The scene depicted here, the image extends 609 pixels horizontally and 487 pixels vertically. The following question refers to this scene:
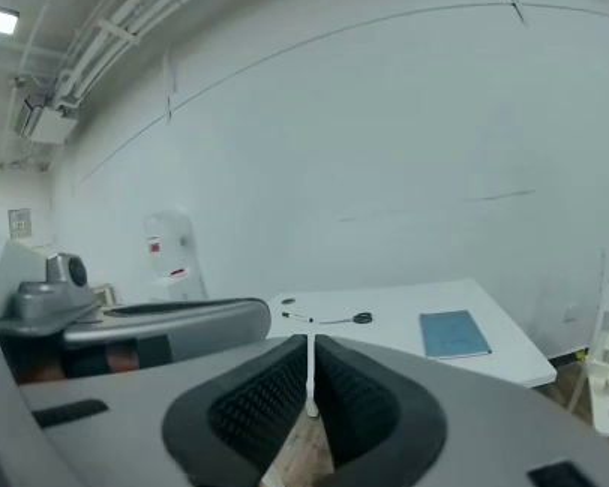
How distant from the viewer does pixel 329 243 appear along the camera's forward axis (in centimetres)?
124.0

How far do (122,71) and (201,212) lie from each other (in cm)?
217.3

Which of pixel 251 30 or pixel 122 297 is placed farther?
pixel 122 297

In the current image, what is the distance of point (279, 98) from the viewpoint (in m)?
1.173

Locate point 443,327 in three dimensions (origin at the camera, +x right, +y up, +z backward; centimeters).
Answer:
(39.3, -24.7, -57.3)

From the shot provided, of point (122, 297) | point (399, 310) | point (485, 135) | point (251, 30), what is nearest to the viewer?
point (399, 310)

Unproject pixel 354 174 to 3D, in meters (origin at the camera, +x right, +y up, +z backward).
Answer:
(0.261, 0.355, -1.117)

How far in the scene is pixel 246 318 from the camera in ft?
0.363

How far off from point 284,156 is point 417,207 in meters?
0.779

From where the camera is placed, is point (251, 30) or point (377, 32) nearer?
point (377, 32)

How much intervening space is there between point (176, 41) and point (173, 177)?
126.6 centimetres

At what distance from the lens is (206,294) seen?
1672mm

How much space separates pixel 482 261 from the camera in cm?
95.8

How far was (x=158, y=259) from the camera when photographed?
1.457 m

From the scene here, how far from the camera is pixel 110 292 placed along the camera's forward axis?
2.302 metres

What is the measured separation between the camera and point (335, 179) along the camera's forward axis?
115.9 centimetres

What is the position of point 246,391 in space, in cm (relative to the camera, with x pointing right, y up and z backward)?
(-1.8, -4.8, -6.6)

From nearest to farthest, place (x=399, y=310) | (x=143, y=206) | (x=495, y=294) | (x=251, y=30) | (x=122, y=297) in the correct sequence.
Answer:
1. (x=399, y=310)
2. (x=495, y=294)
3. (x=251, y=30)
4. (x=143, y=206)
5. (x=122, y=297)

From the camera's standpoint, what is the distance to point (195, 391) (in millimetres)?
57

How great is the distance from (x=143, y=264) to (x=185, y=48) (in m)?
1.995

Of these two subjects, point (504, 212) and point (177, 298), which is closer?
point (504, 212)

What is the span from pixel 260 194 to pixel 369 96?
83.3 centimetres

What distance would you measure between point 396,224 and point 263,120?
3.209 ft
